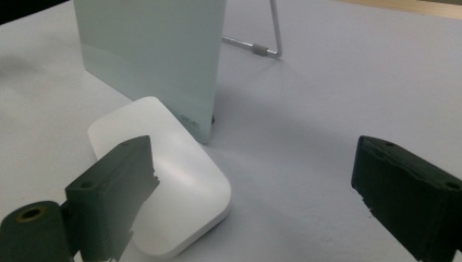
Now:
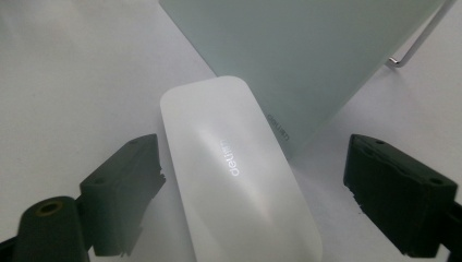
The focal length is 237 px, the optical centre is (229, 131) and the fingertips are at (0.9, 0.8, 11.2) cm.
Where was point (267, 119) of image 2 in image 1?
[179, 119]
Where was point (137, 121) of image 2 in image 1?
[76, 158]
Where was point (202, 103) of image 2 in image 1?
[122, 121]
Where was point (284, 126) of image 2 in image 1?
[193, 118]
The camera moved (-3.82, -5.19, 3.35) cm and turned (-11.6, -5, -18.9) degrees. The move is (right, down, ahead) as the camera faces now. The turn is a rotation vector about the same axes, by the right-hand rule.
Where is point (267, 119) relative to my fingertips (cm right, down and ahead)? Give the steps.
Same point in image 1: (179, 119)
Lens distortion: small
Without the rotation = (179, 119) rotated by (11.6, 5, 18.9) degrees = (213, 58)
Disparity in y = 58 - 119 = -61 px
Pixels from centre = 58 - 131 = -73 px
Depth = (focal length * move down - pixels from centre * move ahead) / disparity = (237 * (-5.19) - (-73) * 3.35) / (-61) = (-1230.03 - (-244.55)) / (-61) = -985.48 / (-61) = 16.2 cm
Right of the camera = (x - centre x) * depth / focal length = (267 - 229) * 16.2 / 237 = 2.6 cm
Down from the camera = (y - centre y) * depth / focal length = (119 - 131) * 16.2 / 237 = -0.8 cm
From the fingertips = (right, down, depth) - fingertips = (2.6, -0.8, 16.2) - (0.9, 0.8, 11.2) = (1.7, -1.6, 5.0) cm
Between the fingers? no
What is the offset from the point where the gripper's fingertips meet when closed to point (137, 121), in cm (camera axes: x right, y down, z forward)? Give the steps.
Same point in image 1: (76, 158)
Lens distortion: small
Without the rotation = (76, 158) rotated by (11.6, 5, 18.9) degrees = (108, 64)
Disparity in y = 64 - 121 = -57 px
Pixels from centre = 64 - 131 = -67 px
Depth = (focal length * move down - pixels from centre * move ahead) / disparity = (237 * (-5.19) - (-67) * 3.35) / (-57) = (-1230.03 - (-224.45)) / (-57) = -1005.58 / (-57) = 17.6 cm
Right of the camera = (x - centre x) * depth / focal length = (137 - 229) * 17.6 / 237 = -6.8 cm
Down from the camera = (y - centre y) * depth / focal length = (121 - 131) * 17.6 / 237 = -0.7 cm
From the fingertips = (right, down, depth) - fingertips = (-6.8, -0.7, 17.6) - (0.9, 0.8, 11.2) = (-7.7, -1.5, 6.4) cm
Between the fingers? no
